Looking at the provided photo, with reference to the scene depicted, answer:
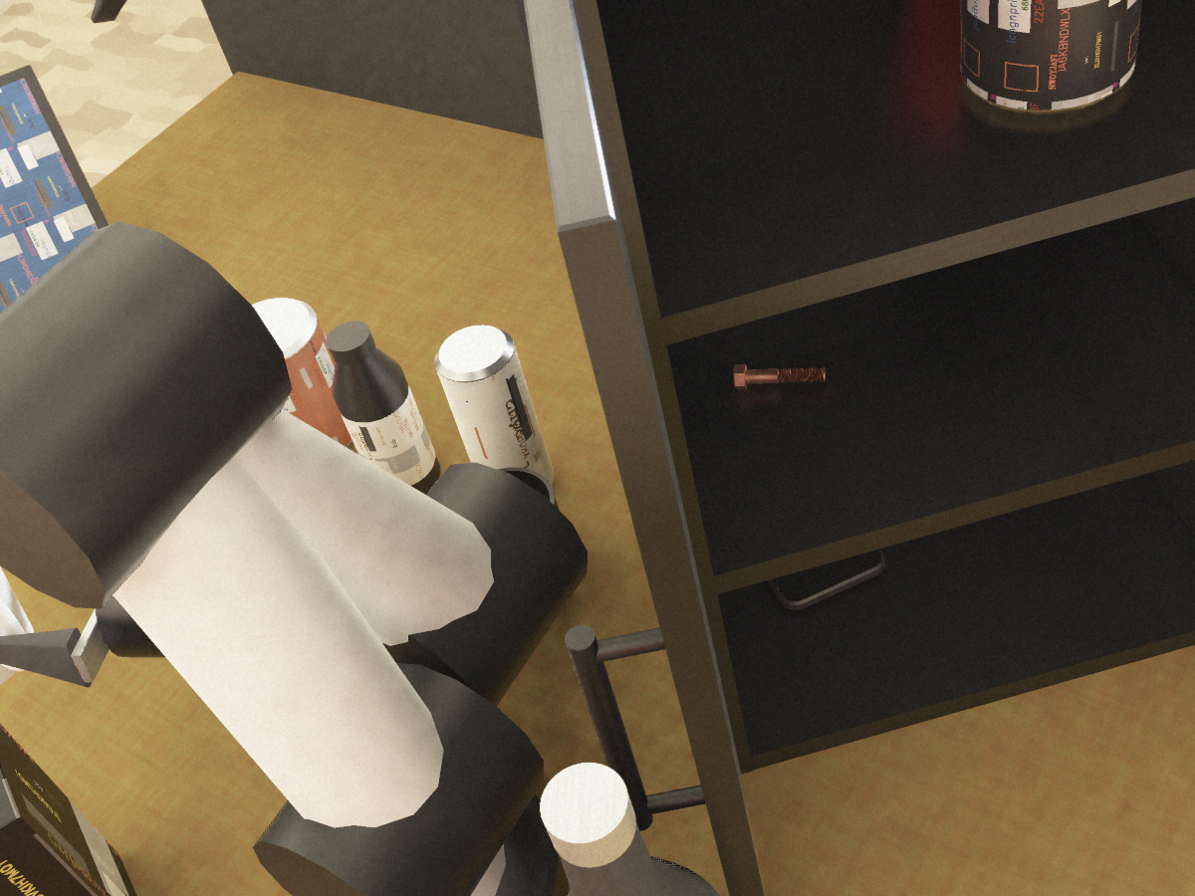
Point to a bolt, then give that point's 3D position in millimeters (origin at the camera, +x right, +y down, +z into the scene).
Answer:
(774, 375), at (95, -39, 745)

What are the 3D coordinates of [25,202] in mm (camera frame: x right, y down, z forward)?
(-494, -212, 1194)

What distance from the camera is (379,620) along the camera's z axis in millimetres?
686

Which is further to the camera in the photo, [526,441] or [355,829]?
[526,441]

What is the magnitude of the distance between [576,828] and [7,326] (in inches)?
10.83

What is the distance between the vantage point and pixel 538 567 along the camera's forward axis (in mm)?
755

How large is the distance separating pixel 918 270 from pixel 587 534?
1.410 feet

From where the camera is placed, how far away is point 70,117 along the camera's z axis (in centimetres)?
336.6

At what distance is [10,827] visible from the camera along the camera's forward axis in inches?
25.92

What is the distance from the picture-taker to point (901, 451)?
0.703 m

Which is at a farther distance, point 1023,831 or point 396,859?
point 1023,831

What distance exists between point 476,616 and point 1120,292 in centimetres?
39.0

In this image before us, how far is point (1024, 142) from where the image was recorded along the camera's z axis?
0.587m

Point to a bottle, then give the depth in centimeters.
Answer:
(380, 407), 93.5 centimeters

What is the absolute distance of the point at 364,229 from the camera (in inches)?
49.11

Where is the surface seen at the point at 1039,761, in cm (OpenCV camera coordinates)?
(24.6, 17.4, 77.0)

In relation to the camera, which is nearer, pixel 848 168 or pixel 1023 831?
pixel 848 168

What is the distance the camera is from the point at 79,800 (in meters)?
0.874

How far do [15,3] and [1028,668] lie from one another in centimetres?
387.4
